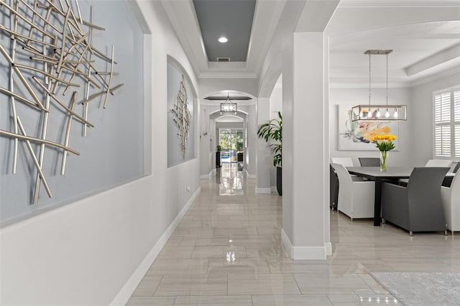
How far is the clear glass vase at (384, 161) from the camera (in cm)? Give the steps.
Edges: (384, 150), (384, 170)
True size: about 35.7 cm
Apparent size = 170 - 150 = 20 px
Focal length: about 290 px
Depth = focal length * true size / apparent size = 290 * 35.7 / 20 = 517.6 cm
